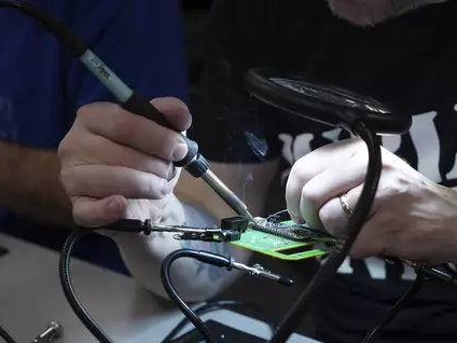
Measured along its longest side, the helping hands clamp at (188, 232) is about 12.0 cm.
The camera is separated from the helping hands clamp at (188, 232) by 94.5 cm.
